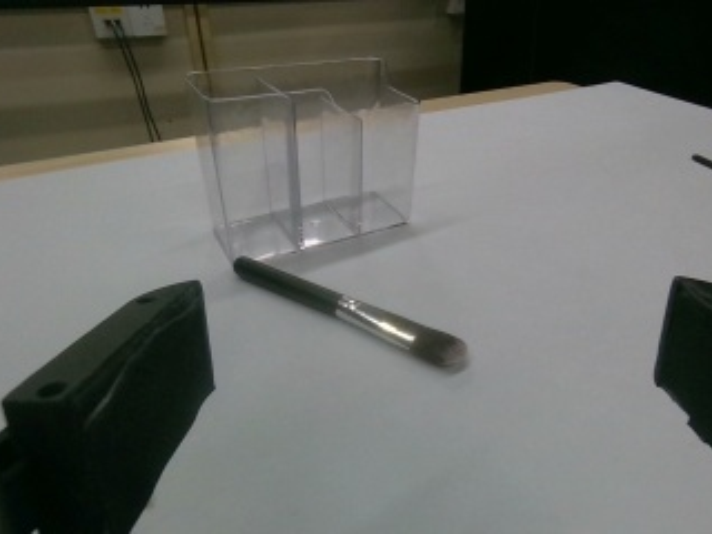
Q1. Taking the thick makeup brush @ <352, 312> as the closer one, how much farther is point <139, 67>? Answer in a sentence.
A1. It's 1.075 meters deeper.

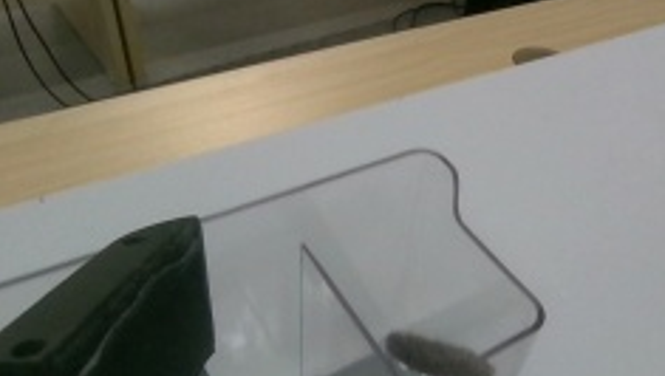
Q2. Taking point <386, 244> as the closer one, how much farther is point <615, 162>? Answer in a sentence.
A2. It's 0.153 meters deeper.

